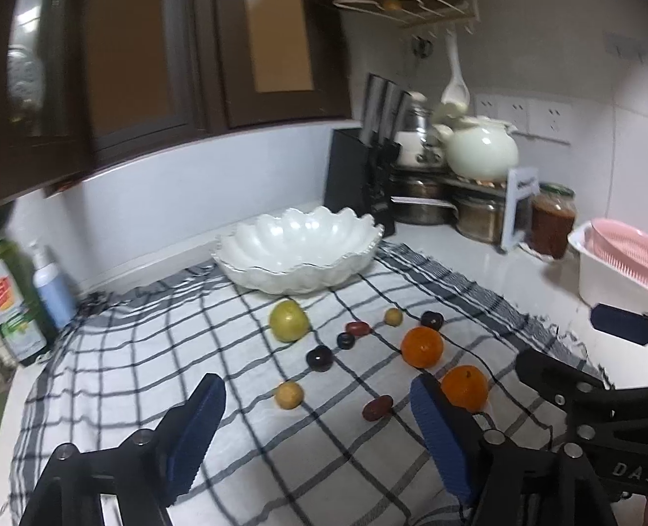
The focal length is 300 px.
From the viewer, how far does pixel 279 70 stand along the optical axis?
25.12 inches

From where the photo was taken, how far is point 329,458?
0.208m

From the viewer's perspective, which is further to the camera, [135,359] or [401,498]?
[135,359]

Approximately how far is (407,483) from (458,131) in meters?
0.571

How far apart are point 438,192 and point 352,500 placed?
62.8 cm

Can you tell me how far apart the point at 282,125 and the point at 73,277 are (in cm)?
57.7

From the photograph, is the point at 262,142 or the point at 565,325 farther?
the point at 262,142

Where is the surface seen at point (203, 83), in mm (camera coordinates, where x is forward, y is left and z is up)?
(540, 260, 407)

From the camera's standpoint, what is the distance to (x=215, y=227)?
60.7cm

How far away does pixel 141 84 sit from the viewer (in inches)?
20.48

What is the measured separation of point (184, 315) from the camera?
426 millimetres

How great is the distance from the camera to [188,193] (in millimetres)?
547

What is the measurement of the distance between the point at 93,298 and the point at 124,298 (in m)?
0.071

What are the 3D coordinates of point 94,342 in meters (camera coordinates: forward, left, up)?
(0.372, 0.376, -0.119)

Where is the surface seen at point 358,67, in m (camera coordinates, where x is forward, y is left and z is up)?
(0.691, -0.096, 0.538)

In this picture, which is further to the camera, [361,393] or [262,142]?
[262,142]

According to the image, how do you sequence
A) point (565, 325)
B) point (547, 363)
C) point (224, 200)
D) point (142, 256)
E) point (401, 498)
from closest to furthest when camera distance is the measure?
point (547, 363)
point (401, 498)
point (565, 325)
point (142, 256)
point (224, 200)

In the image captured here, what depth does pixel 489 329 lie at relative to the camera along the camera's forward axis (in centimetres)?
33.2

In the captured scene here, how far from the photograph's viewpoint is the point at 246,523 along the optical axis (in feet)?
0.506

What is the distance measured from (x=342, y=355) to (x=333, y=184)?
406 millimetres

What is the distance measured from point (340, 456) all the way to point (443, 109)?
597 mm

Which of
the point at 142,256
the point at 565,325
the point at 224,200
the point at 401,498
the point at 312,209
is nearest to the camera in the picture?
the point at 401,498

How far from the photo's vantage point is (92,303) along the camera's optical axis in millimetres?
439
